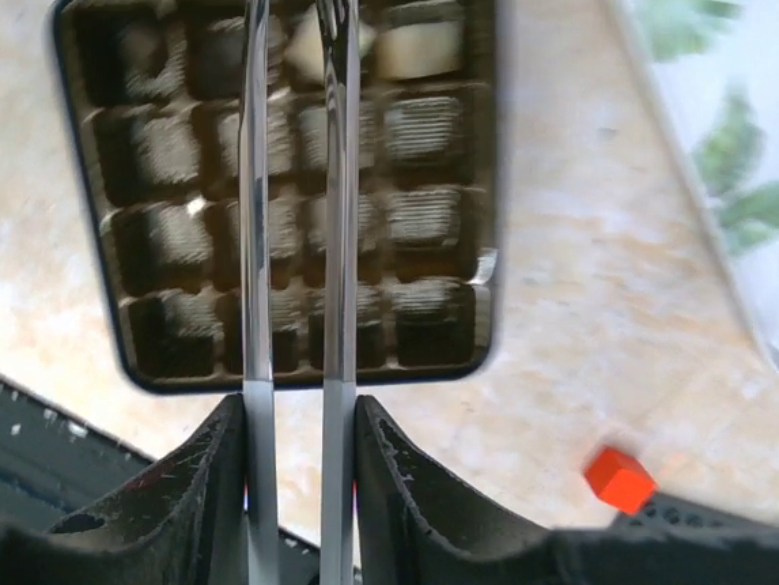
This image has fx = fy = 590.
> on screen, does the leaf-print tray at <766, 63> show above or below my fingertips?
Above.
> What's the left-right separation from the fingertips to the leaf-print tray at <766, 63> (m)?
Right: 0.215 meters.
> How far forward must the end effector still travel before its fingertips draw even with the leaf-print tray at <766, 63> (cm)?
18.9 centimeters.
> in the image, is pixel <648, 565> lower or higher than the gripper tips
Lower.
